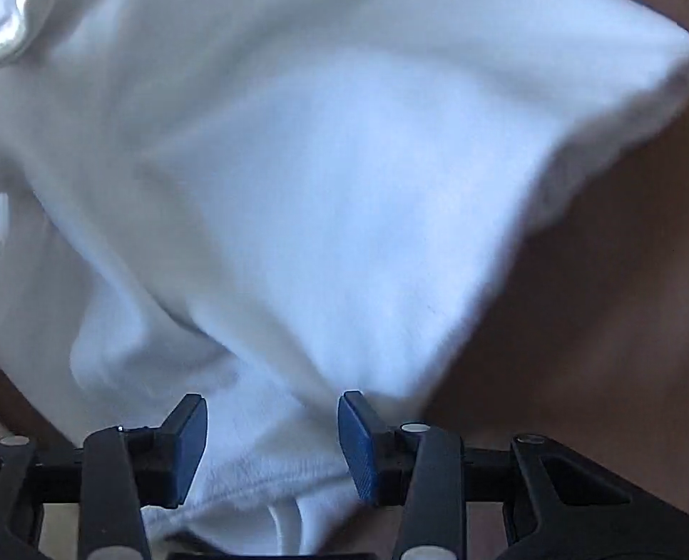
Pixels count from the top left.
From the lens, point (113, 265) is about 154 millimetres away.
A straight line from point (110, 250) to point (79, 211) would be 21 millimetres long.
In camera coordinates, point (232, 177) has a depth of 159 millimetres.
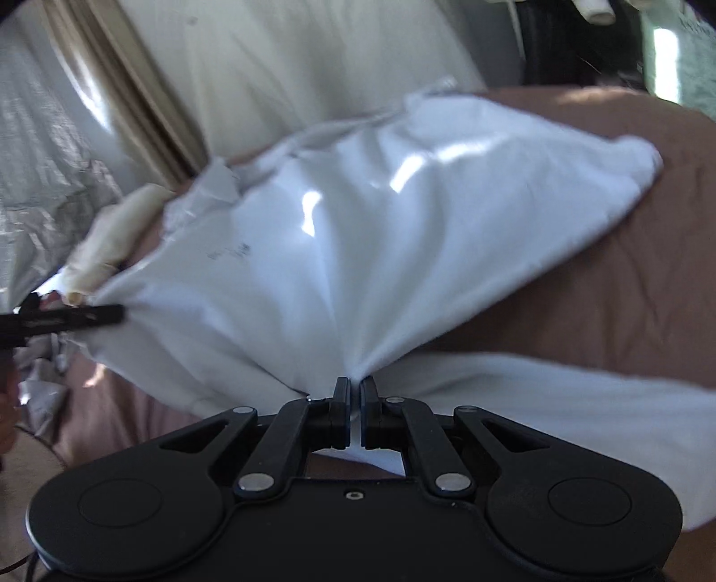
From the lens, point (536, 525) is about 41 millimetres away.
A straight line from point (155, 142) to point (93, 374) would be 1123 millimetres long.
In camera coordinates, point (93, 374) has a depth of 354 millimetres.
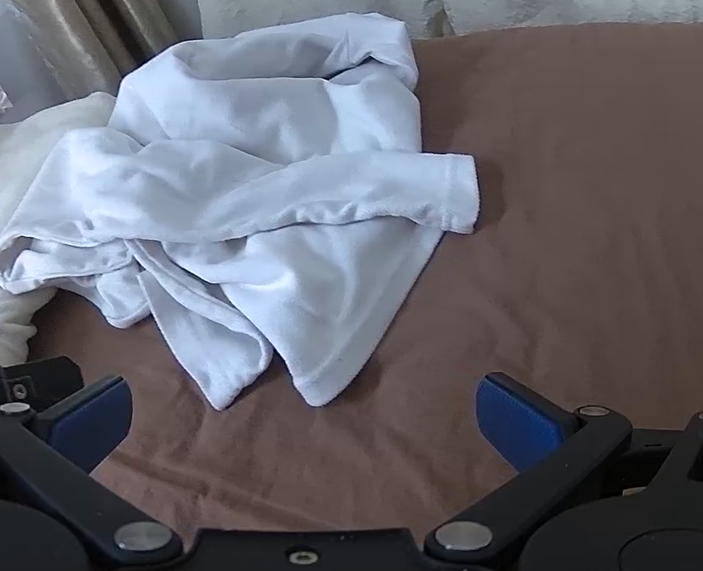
From the lens, point (682, 337) is about 242 millimetres away.
A straight line from point (219, 354) to point (682, 337) would be 254 millimetres long.
In camera coordinates, point (160, 298) has a depth of 332 millimetres.
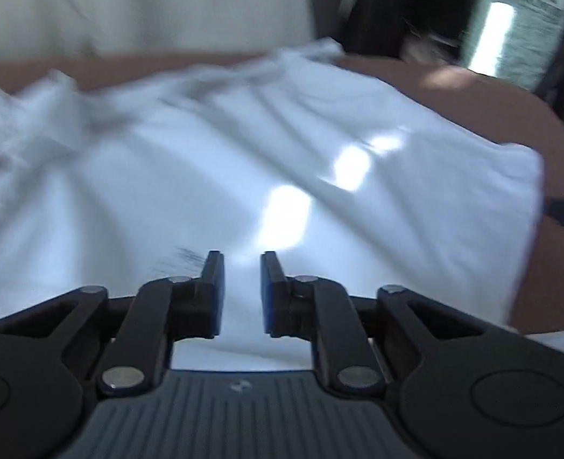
From the lens, point (434, 173) is about 491 millimetres away.
A straight line from point (33, 316) to point (117, 157) would be 347 millimetres long.
In camera coordinates, point (282, 193) has a depth of 409 millimetres.
